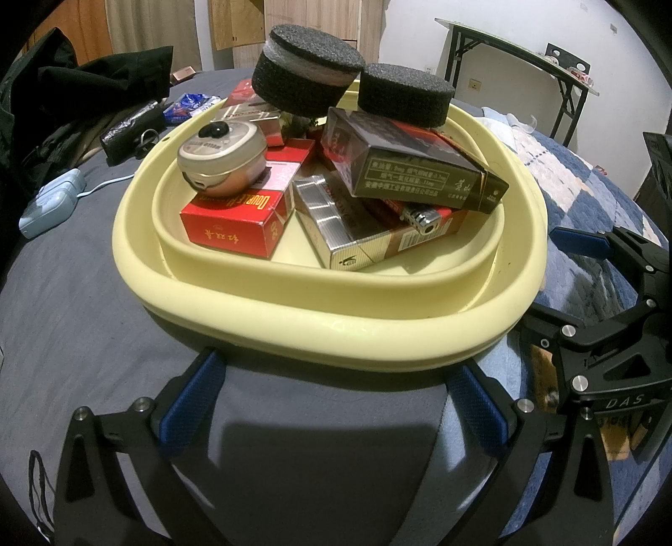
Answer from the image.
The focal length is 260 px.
(1) Not the pixel distance, the real one: how far is the dark brown box at 412,168 from the red box at 235,227? Reply in plain English.
Solution: Around 0.081 meters, point to point.
(2) How far is the red box at 235,227 from me, looking through this camera? Reply in plain English.
Solution: I'd estimate 0.114 meters.
(3) Find the depth of the silver-and-brown box at 336,227. Reply in plain English.
Solution: 0.112 meters.
(4) Tell me the distance between the camera and the dark brown box at 412,168. Reply in plain English.
Solution: 0.091 meters from the camera.
(5) Where along the depth axis is the round metal tin at 223,161, counting from the camera? Reply in plain English.
Solution: It's about 0.097 meters away.
(6) Give the 3D distance separating the lighter at 424,218 and the round metal tin at 223,161. Reply in plain English.
Solution: Looks like 0.090 meters.
